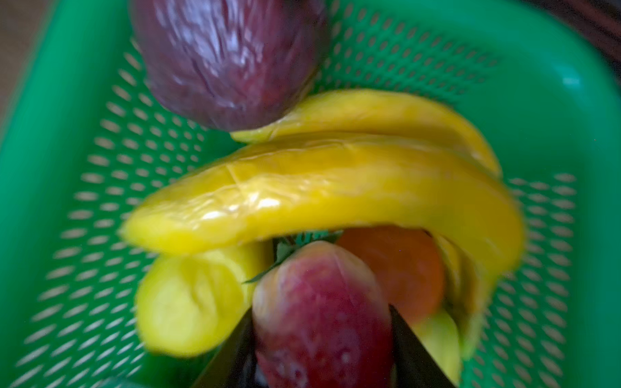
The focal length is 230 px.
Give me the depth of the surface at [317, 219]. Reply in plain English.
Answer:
The surface at [317, 219] is at a depth of 8.8 centimeters.
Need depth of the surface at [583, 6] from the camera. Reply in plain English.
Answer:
The surface at [583, 6] lies at roughly 20.1 centimeters from the camera.
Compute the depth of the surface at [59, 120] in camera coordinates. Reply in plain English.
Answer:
The z-distance from the camera to the surface at [59, 120] is 8.5 centimeters.
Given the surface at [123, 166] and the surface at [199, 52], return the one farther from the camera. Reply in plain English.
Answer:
Measured from the camera, the farther of the surface at [123, 166] and the surface at [199, 52] is the surface at [123, 166].
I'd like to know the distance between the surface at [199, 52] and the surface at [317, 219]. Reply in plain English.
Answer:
The real-world distance between the surface at [199, 52] and the surface at [317, 219] is approximately 6.9 centimeters.
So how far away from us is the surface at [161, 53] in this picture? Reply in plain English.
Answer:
The range from the camera to the surface at [161, 53] is 8.3 centimeters.
